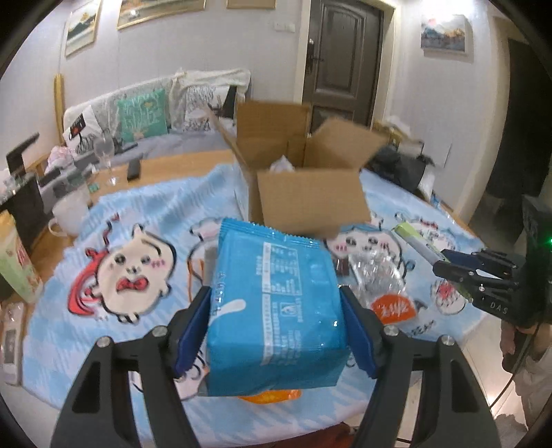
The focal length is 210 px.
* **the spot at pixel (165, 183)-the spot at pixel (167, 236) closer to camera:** the spot at pixel (167, 236)
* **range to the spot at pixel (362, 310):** 4 inches
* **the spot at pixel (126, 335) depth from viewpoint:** 7 inches
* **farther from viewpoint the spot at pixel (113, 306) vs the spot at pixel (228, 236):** the spot at pixel (113, 306)
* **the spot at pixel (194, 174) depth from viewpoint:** 19 inches
